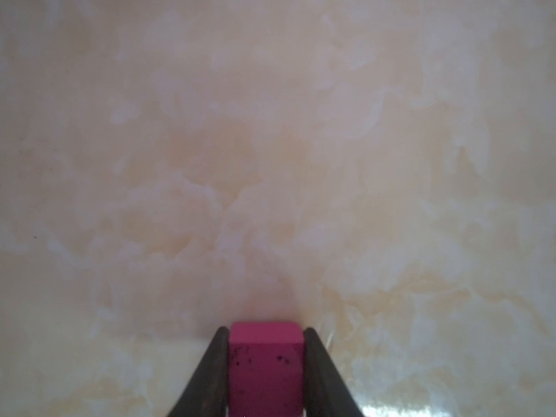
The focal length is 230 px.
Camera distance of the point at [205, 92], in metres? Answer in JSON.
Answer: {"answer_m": 0.10}
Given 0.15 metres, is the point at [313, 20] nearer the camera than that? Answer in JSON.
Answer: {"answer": true}
